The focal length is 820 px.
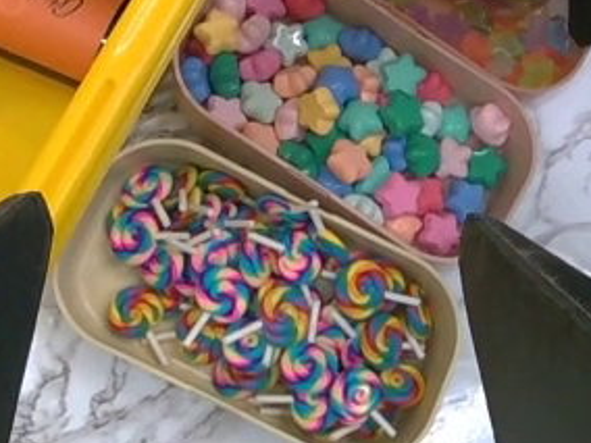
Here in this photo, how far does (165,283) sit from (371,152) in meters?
0.126

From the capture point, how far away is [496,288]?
12.9 centimetres

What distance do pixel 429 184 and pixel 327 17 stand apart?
0.343 feet

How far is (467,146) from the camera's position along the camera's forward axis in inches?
17.40

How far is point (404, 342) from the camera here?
1.344 ft

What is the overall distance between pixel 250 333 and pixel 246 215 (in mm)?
59

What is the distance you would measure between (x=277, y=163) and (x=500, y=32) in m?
0.155

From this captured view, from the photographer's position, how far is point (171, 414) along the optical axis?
0.406 meters

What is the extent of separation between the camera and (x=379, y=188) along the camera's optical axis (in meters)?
0.417

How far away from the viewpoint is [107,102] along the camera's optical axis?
0.590 feet

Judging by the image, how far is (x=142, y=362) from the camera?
0.366m

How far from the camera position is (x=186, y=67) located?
1.344 ft

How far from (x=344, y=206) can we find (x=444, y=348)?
0.084 m

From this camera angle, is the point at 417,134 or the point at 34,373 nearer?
the point at 34,373

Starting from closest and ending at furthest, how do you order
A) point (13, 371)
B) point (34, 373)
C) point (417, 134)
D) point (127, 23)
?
point (13, 371)
point (127, 23)
point (34, 373)
point (417, 134)

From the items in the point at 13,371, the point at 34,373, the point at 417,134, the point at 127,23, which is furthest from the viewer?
the point at 417,134

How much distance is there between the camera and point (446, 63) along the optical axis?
422 millimetres

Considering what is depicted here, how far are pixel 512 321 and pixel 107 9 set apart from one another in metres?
0.295

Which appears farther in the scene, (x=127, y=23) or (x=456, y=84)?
(x=456, y=84)

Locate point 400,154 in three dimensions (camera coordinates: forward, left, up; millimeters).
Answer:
(422, -54, 35)

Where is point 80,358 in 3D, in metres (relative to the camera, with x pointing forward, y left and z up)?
(0.401, 0.104, -0.066)

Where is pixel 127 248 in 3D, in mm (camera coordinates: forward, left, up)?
(392, 80, -12)

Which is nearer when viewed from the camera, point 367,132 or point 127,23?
point 127,23
